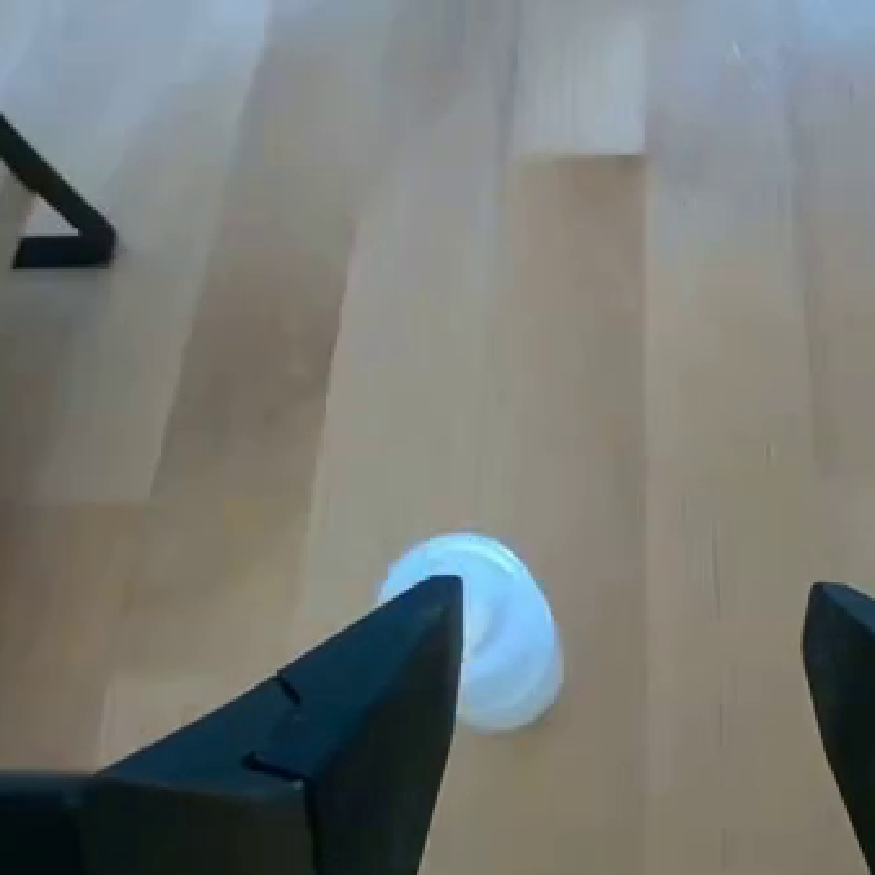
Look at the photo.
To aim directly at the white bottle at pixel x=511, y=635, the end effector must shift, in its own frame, down.
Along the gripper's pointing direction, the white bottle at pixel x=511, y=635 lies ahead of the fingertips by 5.0 cm.
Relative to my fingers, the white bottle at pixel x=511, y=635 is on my left.
